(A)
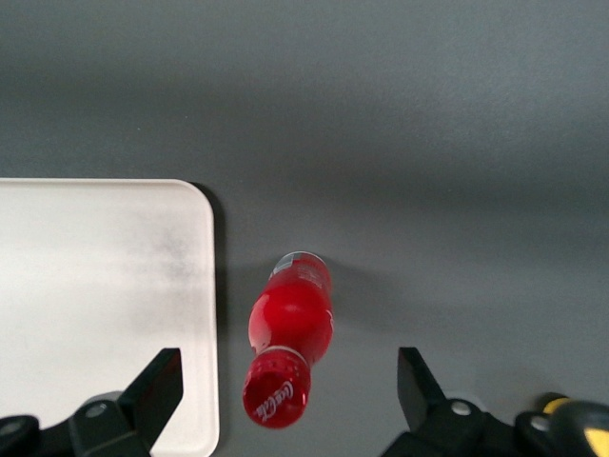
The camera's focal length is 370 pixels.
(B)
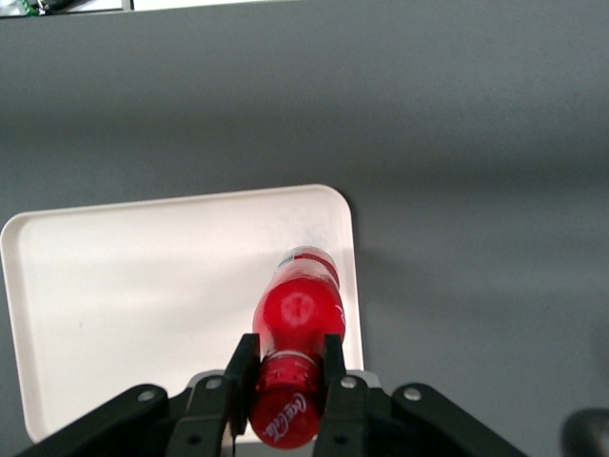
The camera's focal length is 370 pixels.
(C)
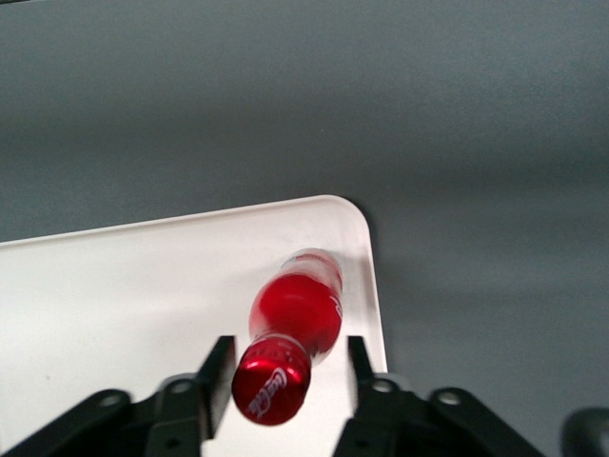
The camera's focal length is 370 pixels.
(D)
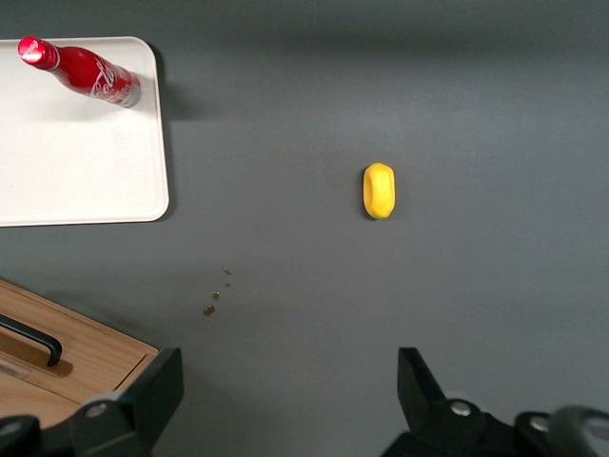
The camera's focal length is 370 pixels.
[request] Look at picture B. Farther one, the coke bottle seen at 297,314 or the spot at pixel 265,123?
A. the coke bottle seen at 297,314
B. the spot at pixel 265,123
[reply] B.
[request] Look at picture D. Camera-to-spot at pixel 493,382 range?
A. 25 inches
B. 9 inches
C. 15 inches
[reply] A.
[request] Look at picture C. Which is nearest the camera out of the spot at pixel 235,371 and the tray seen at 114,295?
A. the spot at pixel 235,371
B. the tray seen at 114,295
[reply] A.
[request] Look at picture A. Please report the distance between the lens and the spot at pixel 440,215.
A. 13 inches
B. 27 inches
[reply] A.
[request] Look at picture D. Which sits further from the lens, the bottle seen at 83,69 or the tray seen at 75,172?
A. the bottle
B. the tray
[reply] B.
